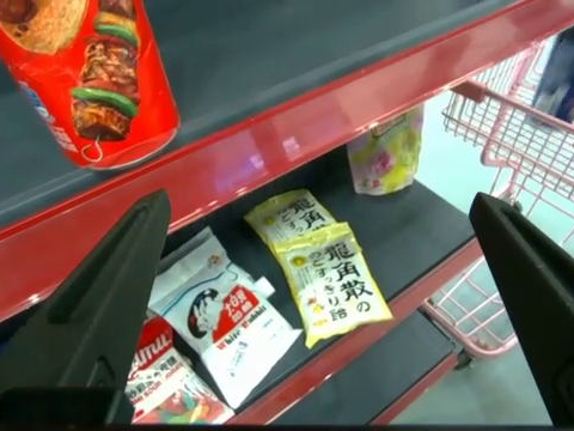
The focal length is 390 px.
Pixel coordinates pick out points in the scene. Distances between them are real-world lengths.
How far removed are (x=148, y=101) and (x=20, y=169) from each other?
0.084m

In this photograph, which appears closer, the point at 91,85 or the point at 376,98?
the point at 91,85

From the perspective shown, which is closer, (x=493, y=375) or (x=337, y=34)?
(x=337, y=34)

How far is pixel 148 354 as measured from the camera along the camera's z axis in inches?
20.74

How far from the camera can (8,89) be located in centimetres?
29.2

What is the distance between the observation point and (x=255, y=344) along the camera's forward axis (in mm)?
552

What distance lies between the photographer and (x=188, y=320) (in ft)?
1.844

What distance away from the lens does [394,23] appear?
0.302 m

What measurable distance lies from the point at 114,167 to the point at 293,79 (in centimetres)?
12.1

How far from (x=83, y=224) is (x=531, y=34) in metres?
0.385

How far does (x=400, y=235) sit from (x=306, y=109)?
19.36 inches

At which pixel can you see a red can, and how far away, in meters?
(91, 72), 0.176 meters

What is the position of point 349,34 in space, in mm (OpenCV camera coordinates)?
(47, -134, 295)

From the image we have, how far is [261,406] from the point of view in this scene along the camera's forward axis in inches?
20.77

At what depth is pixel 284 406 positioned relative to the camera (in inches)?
21.61

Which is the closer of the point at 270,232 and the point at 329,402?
the point at 270,232

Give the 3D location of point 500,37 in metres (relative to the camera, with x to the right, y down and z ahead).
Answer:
(0.176, -0.146, 0.324)

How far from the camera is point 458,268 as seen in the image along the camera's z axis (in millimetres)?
688
